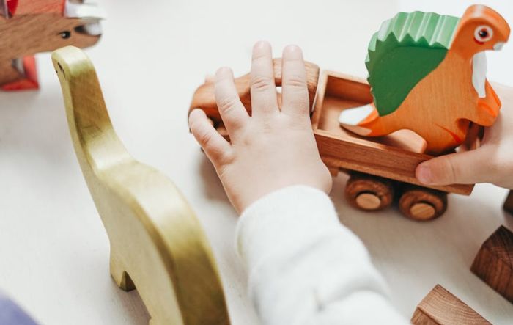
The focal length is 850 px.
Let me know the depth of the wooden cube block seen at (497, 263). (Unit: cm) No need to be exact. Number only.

50

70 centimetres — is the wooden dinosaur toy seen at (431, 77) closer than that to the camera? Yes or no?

yes

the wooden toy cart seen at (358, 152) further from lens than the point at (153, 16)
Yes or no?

no

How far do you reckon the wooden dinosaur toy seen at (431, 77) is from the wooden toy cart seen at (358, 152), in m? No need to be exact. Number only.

0.07

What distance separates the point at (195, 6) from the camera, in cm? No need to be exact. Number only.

65

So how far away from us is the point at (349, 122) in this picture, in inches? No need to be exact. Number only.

21

